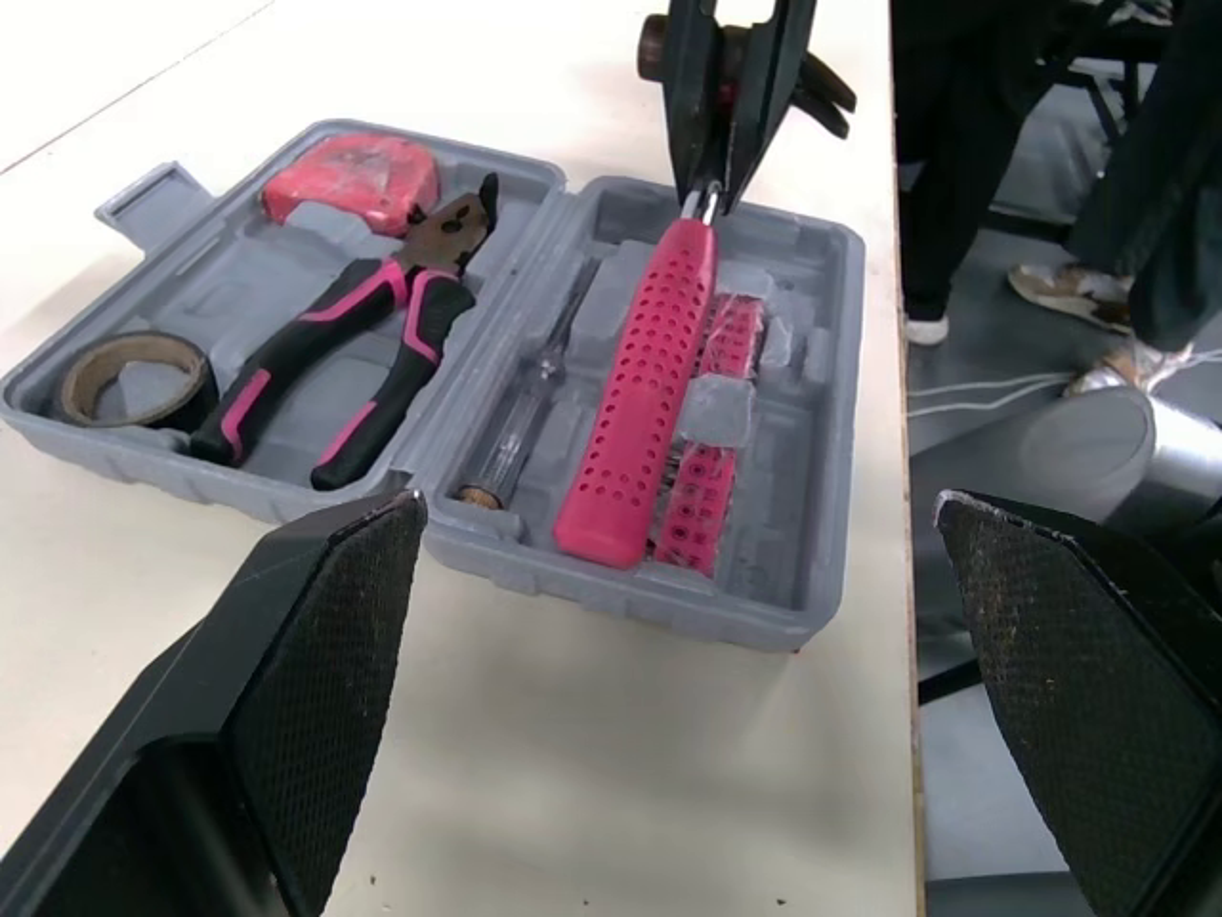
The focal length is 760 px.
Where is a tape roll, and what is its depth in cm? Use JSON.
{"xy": [132, 373], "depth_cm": 23.6}
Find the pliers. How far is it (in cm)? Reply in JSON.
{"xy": [405, 377], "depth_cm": 23.9}
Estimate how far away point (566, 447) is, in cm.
23.3
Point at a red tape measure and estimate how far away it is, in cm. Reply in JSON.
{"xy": [354, 182], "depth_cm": 30.3}
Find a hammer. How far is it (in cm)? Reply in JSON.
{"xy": [640, 392], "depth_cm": 20.8}
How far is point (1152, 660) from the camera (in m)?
0.06
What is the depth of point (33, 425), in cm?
20.8
